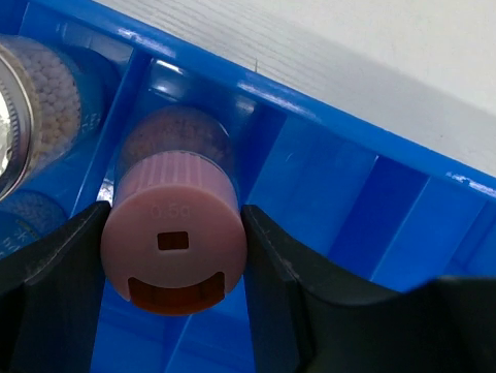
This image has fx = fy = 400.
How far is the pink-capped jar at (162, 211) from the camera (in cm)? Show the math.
Physical size ~ 4.0 cm
Edge pixels: (108, 220), (237, 201)
Size in the image = sqrt((237 - 108)**2 + (220 - 201)**2) = 130 px
Distance = focal length * physical size / size in the image = 400 * 4.0 / 130 = 12.3 cm
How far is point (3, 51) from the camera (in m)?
0.122
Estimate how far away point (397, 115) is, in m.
0.260
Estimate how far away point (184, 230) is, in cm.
11.9
